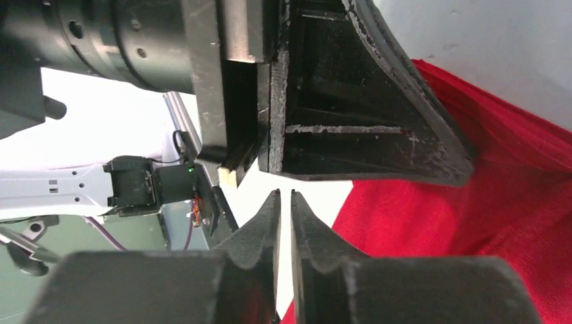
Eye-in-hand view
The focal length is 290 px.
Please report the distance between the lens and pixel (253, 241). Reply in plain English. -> Roughly 83 mm.
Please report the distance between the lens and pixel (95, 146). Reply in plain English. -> Roughly 715 mm.
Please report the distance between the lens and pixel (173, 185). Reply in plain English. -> Roughly 468 mm.
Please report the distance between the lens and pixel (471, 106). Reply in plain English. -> Roughly 118 mm.
